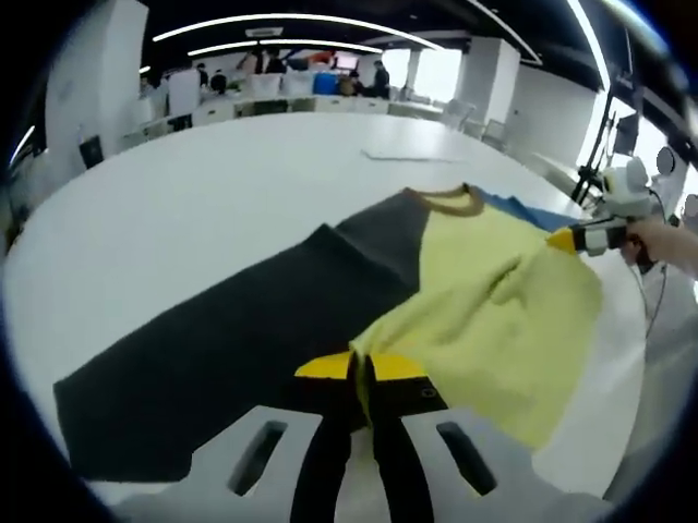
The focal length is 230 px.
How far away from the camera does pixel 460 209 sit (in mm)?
273

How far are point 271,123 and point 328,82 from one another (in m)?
1.792

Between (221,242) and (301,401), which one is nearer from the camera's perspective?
(301,401)

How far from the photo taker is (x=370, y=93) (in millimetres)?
2047

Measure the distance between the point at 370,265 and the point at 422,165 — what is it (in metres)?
0.306

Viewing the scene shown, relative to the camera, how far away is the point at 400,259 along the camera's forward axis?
187 mm

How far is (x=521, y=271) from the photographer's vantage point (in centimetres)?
17.0

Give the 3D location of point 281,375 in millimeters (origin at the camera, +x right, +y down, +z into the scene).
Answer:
(-41, 64, 108)

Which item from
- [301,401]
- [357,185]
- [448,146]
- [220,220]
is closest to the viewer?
[301,401]

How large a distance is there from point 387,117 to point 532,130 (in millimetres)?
4452

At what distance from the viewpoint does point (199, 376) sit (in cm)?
9.4

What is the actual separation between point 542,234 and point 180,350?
43.2 cm

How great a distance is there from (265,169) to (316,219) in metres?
0.159

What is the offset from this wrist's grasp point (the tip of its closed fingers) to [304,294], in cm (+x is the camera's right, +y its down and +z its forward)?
(-3.3, -2.4, 2.6)

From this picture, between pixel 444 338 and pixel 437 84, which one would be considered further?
pixel 437 84

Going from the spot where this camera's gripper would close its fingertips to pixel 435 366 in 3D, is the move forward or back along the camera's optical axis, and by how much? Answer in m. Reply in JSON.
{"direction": "back", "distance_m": 0.018}

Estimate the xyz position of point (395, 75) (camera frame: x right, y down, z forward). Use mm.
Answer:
(880, -4297, 4237)

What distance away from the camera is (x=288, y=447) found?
0.145ft

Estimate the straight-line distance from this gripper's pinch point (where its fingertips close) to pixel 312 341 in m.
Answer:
0.024

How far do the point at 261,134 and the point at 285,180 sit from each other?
0.306m

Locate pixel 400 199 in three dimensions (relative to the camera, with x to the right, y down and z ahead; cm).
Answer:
(5.0, -6.6, 26.6)

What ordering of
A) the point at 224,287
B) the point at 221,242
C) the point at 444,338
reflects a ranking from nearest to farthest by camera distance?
the point at 444,338 < the point at 224,287 < the point at 221,242

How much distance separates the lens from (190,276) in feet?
0.482

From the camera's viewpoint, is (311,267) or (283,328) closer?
(283,328)

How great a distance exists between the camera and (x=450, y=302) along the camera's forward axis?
0.470 ft

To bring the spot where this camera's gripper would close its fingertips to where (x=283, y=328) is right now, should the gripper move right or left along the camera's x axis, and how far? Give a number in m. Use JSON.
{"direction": "left", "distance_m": 0.043}

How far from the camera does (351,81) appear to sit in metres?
1.860
